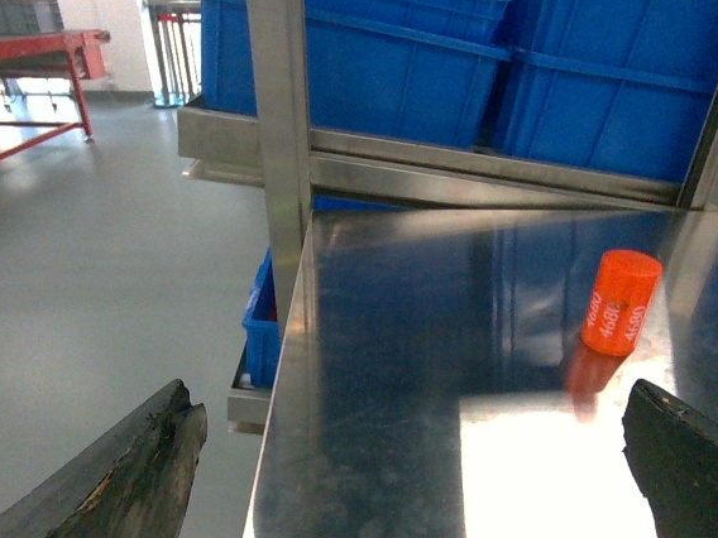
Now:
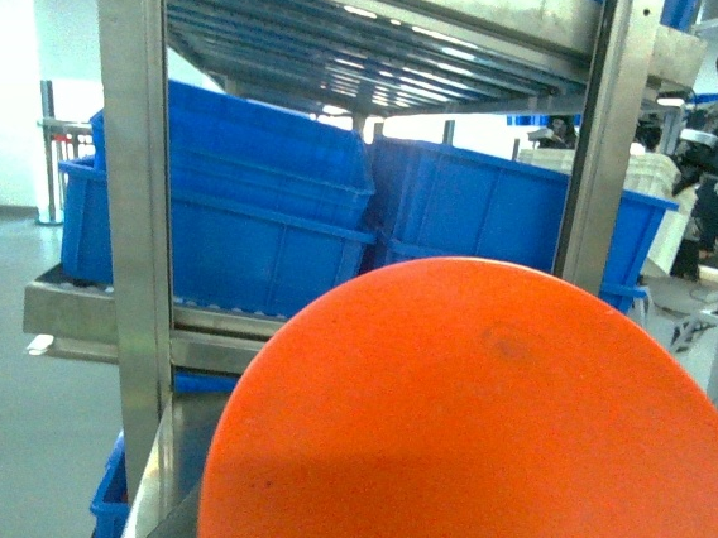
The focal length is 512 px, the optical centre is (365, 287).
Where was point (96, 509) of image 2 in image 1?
[247, 324]
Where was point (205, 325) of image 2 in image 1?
[339, 148]
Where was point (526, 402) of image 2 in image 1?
out of view
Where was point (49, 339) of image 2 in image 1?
[199, 163]
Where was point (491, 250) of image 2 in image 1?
[644, 59]
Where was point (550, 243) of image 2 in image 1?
out of view
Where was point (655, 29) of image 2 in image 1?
out of view
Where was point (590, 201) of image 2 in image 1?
out of view
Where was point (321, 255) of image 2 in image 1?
[452, 76]
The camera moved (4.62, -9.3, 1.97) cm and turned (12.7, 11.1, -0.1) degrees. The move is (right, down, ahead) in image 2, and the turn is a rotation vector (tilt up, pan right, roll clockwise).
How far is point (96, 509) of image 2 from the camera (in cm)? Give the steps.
Same point in image 1: (247, 324)
Lens distortion: small
Without the rotation = (247, 324) rotated by (-12.7, -11.1, 0.1) degrees = (128, 449)
Parallax in y = 449 − 509 = -60 px
Pixels from centre = 449 − 287 = 162 px
Depth = (focal length × move down − pixels from centre × move ahead) ÷ parallax = (512 × (-9.3) − 162 × 1.97) ÷ (-60) = (-4761.6 − 319.14) ÷ (-60) = -5080.74 ÷ (-60) = 84.7 cm
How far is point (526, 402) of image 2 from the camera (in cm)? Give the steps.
Same point in image 1: out of view, so can't triangulate
Estimated depth ≈ 7.2 cm
